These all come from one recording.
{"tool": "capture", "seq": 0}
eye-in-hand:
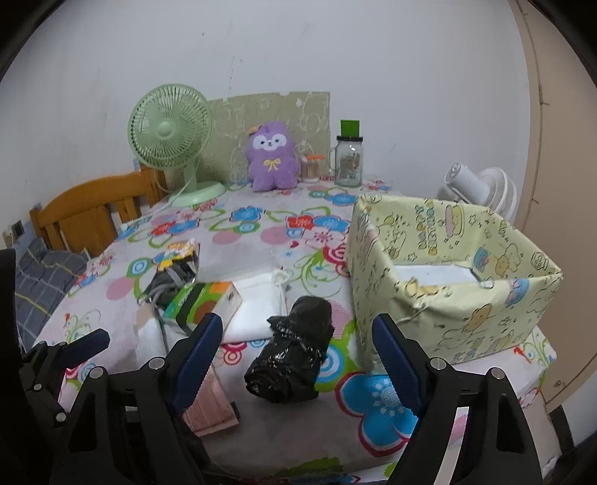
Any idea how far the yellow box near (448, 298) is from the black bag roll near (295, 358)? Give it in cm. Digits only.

11.1

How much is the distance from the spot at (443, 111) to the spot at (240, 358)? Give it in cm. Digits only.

95.8

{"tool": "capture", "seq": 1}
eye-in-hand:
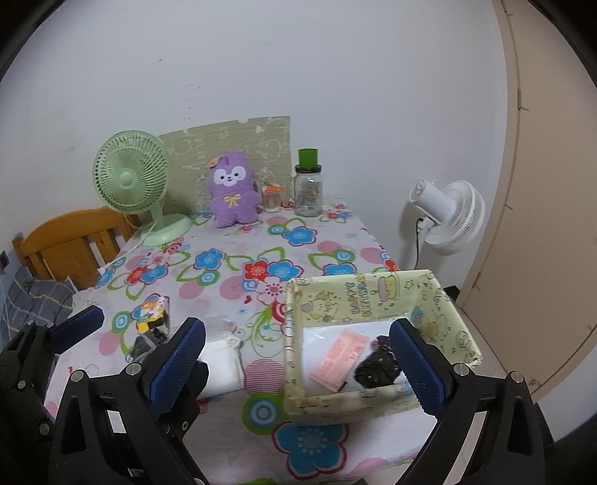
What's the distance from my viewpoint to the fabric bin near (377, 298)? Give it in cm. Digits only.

29.6

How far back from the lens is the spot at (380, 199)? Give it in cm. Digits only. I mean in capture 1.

81.9

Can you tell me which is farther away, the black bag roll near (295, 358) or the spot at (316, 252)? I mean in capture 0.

spot at (316, 252)

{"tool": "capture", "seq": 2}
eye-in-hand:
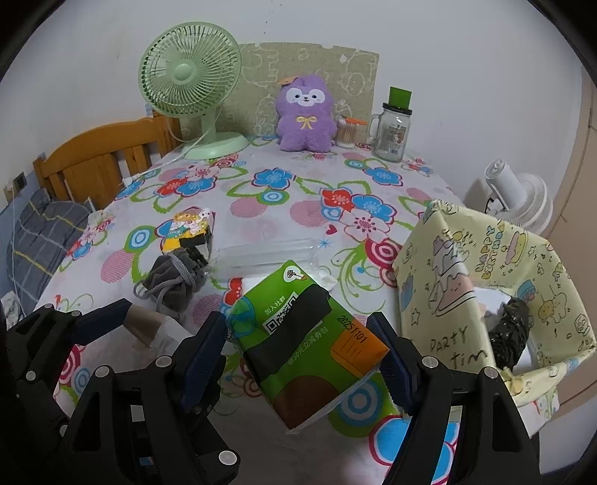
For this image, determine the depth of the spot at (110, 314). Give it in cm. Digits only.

11.8

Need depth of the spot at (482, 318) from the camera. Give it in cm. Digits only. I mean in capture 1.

101.6

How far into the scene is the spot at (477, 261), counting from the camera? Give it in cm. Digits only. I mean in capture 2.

18.4

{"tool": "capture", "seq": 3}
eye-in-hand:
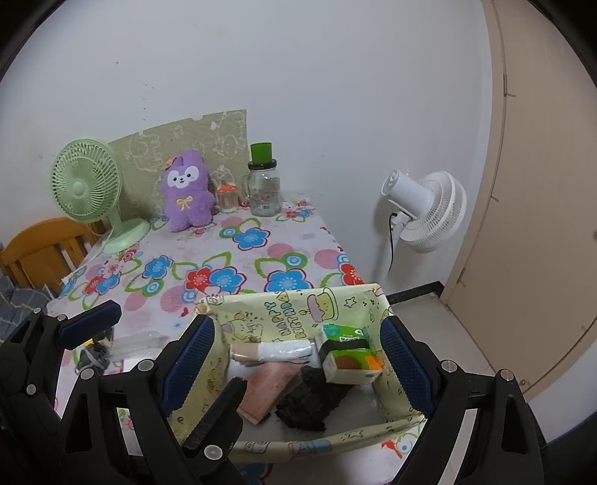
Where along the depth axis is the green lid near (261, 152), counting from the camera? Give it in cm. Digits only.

51.2

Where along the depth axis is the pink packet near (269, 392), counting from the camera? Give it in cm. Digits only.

22.0

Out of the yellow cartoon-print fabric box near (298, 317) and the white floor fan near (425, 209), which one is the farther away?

white floor fan

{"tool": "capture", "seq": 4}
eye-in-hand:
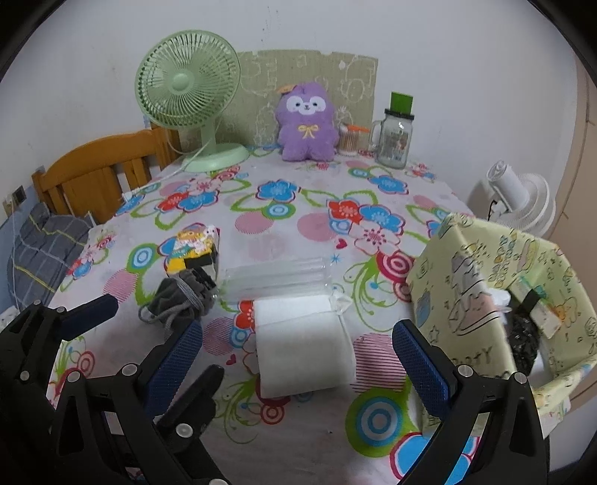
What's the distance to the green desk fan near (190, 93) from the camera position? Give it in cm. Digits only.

31.4

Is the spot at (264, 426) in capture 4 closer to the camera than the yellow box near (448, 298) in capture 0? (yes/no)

no

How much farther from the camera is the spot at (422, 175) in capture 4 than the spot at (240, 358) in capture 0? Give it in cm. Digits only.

29.5

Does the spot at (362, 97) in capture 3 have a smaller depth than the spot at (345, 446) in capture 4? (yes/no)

no

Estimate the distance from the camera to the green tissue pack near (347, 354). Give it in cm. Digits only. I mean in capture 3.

21.1

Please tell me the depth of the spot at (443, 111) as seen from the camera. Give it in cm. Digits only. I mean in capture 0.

59.9

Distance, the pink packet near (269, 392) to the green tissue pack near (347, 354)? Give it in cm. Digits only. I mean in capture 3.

9.6

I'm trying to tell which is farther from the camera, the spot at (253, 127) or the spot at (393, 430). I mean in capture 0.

spot at (253, 127)

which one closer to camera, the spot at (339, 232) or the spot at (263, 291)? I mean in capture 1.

spot at (263, 291)

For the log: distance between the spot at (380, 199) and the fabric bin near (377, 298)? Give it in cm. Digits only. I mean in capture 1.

62.4

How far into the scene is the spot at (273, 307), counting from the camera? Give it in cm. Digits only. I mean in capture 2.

11.3

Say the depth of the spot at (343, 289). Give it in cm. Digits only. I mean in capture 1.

28.5

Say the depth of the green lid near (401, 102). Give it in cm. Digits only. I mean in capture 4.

39.3

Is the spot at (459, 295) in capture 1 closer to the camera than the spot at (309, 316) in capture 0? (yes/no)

no

